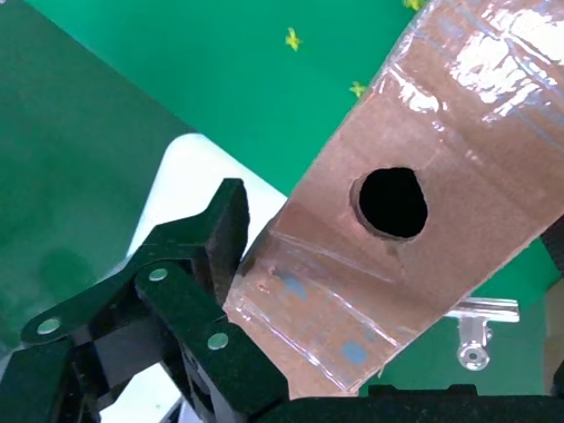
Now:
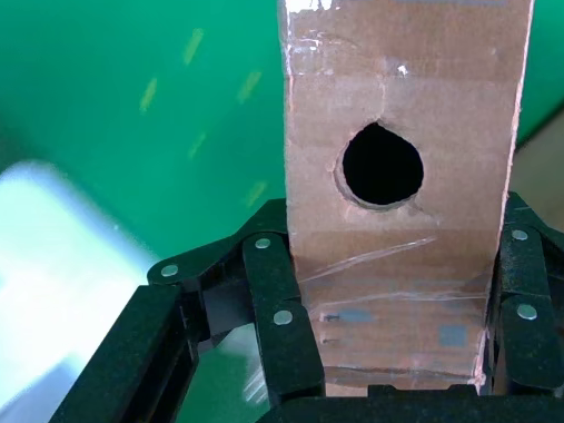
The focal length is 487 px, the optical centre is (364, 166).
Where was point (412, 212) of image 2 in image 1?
moved
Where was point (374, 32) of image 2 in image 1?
moved
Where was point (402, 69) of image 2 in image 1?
moved
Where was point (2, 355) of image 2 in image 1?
hidden
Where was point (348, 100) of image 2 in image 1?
moved
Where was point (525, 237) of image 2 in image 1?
on the gripper
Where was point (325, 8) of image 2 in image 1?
moved
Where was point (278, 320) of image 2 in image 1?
on the gripper
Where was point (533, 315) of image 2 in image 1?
on the gripper
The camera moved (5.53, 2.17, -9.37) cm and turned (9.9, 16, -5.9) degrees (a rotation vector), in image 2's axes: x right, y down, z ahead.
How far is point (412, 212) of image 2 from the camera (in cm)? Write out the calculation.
Same point in image 1: it moved, so can't triangulate
Estimated depth ~ 10.9 cm
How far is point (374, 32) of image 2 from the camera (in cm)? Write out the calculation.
Same point in image 1: it moved, so can't triangulate
Estimated depth ~ 9.6 cm
